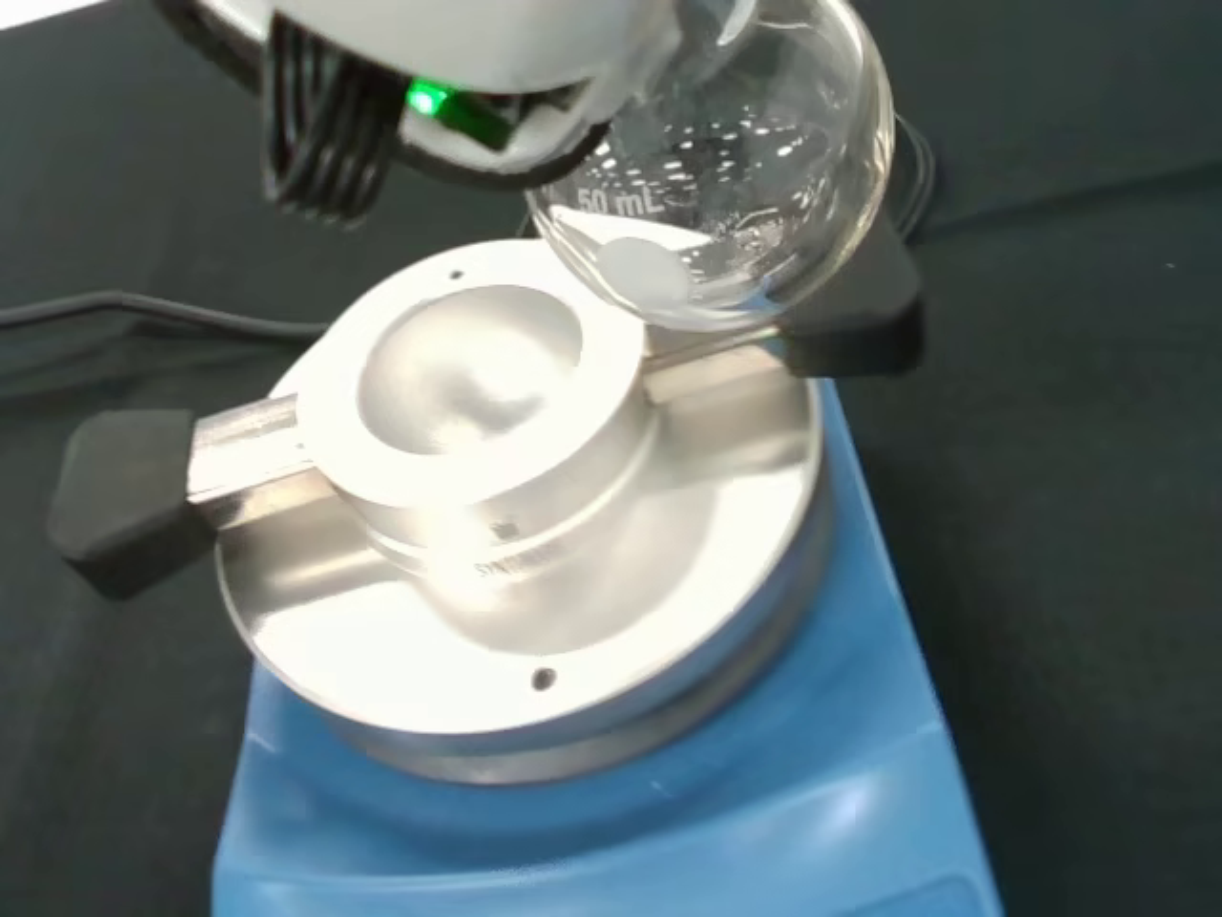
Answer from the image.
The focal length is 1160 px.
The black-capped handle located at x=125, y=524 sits 24.8 centimetres from the camera.
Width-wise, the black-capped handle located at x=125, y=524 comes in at 2.9 centimetres.
